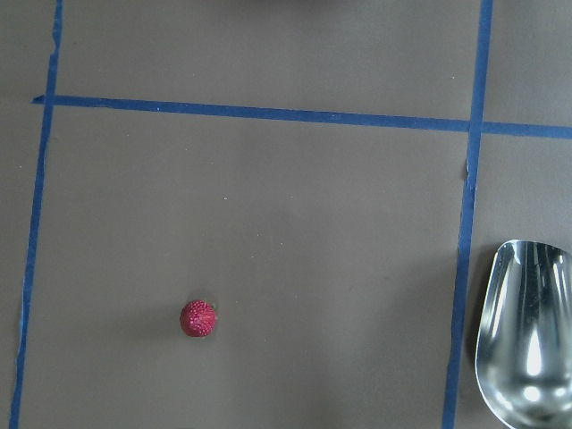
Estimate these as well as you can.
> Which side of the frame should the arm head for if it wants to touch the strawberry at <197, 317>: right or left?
left
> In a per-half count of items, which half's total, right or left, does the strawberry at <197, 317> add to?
left
